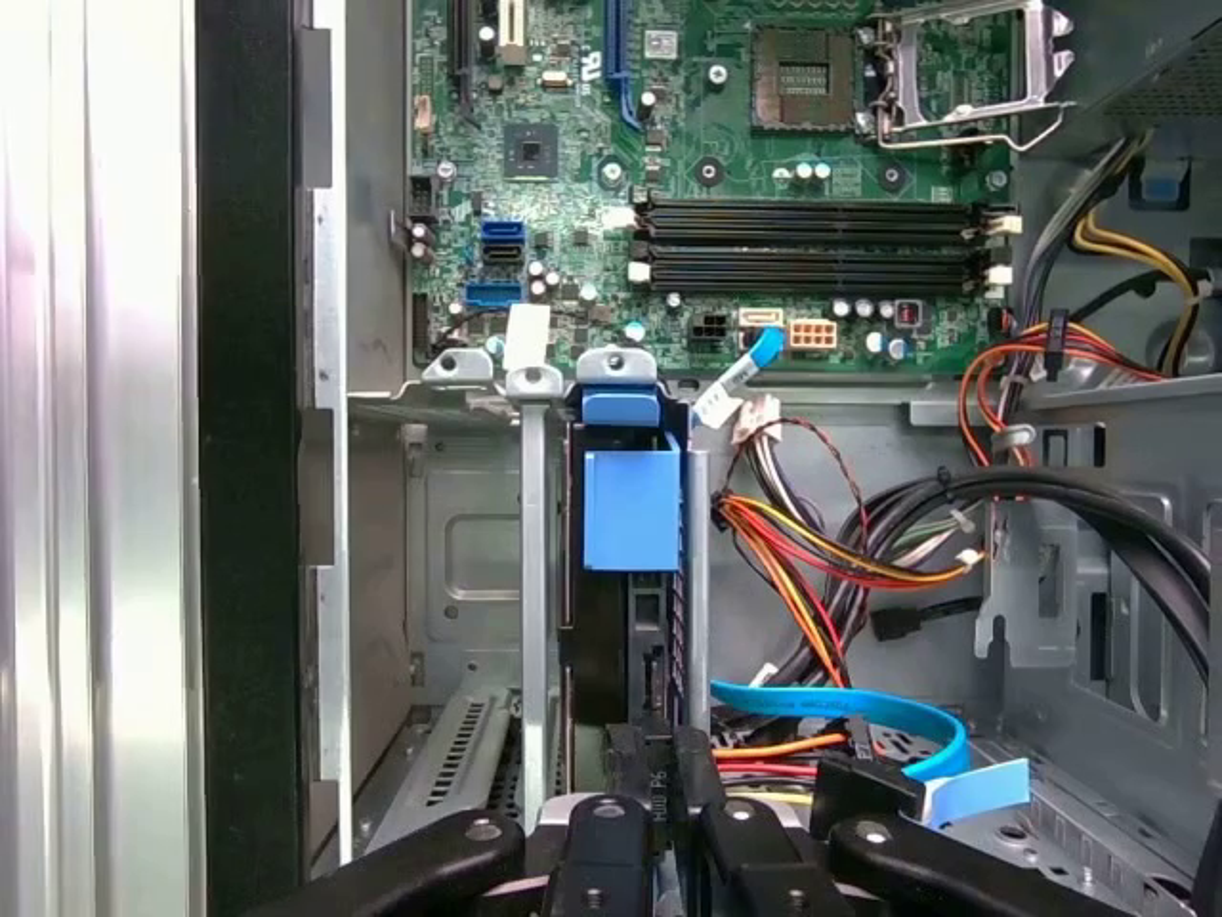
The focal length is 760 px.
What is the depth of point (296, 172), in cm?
15.0
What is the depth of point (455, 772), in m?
0.234
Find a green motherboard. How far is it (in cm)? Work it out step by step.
Pixel: (579, 125)
Opposite edges: (411, 188), (1009, 188)
Span in the image = 1009 - 411 = 598 px
Real span ≈ 24.5 cm
Depth = focal length × real span / span in the image = 760 × 24.5 / 598 = 31.1 cm
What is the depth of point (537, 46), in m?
0.304
